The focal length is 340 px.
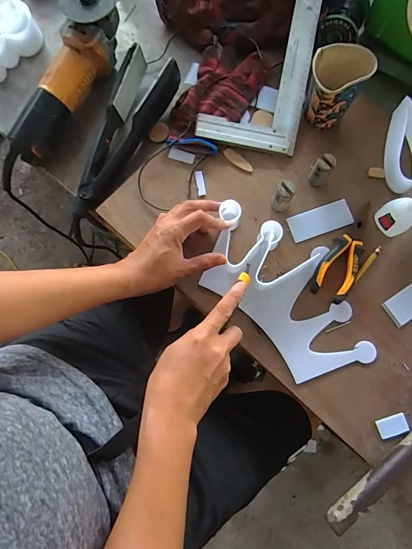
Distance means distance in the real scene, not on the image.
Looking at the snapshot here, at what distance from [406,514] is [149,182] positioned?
1.291 metres

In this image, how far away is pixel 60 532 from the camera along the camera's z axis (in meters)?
0.267

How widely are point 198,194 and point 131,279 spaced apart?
178 mm

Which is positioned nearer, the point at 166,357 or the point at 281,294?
the point at 166,357

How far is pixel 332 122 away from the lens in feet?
1.694

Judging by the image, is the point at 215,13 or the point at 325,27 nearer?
the point at 325,27

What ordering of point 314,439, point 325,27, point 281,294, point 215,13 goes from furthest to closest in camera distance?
1. point 314,439
2. point 215,13
3. point 325,27
4. point 281,294

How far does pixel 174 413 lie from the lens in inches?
13.43

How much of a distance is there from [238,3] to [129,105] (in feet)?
0.886

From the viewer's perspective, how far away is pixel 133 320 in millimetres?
546

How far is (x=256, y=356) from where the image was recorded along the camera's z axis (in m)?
0.468

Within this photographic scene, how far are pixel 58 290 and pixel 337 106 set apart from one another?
43.8cm

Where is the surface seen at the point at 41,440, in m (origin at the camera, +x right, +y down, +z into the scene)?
(-0.148, 0.150, 0.306)

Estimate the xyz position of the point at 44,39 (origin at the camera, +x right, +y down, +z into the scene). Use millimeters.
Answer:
(-272, -397, 595)

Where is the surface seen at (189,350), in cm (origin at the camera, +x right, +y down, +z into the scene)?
(-1.8, 8.3, 36.8)

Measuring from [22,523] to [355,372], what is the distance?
0.397 m

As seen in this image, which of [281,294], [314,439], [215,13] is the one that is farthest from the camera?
[314,439]

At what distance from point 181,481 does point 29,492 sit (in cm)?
12.9

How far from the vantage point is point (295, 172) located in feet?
1.703

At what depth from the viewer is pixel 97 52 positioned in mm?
520

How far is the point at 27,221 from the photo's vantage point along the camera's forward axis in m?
1.313

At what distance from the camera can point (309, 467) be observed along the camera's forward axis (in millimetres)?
1130

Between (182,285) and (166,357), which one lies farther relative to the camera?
(182,285)
